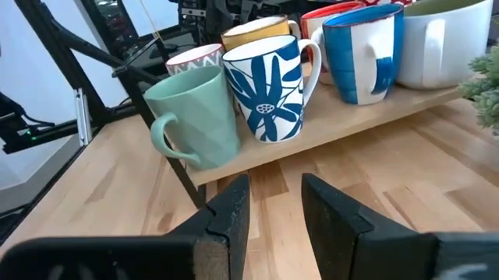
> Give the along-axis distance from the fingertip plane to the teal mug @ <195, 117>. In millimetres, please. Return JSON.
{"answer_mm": 146}
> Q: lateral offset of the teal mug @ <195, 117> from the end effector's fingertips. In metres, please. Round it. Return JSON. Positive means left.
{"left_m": 0.07}
